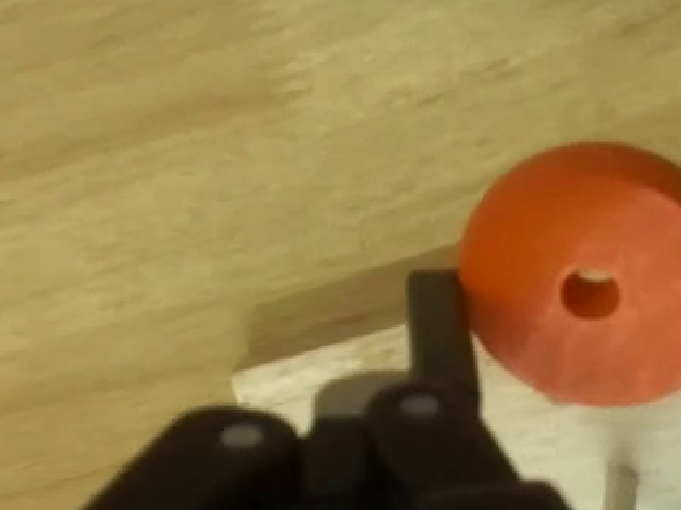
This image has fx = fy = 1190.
From where this photo was taken, how far away is the spot at [52, 272]? -> Approximately 0.257 m.
Which has more distance from the camera: the spot at [239, 314] or the spot at [407, 476]? -> Looks like the spot at [239, 314].
How far off is the spot at [355, 327] from the spot at [407, 476]? -> The distance is about 0.128 m.
Hey, which is nearer the camera, the spot at [451, 243] or the spot at [631, 363]? -> I'd say the spot at [631, 363].
Where along the depth axis is the spot at [592, 473], counting from the camera? -> Depth: 0.224 m.
How far is the spot at [355, 327] from where the picture was taken? -> Roughly 0.241 m.
